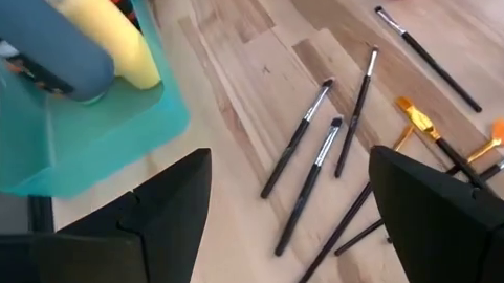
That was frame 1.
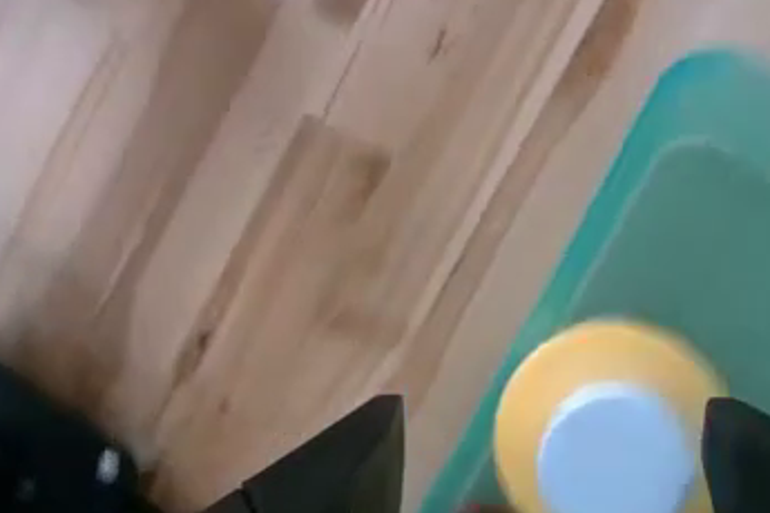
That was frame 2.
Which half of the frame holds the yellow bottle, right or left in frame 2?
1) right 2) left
1
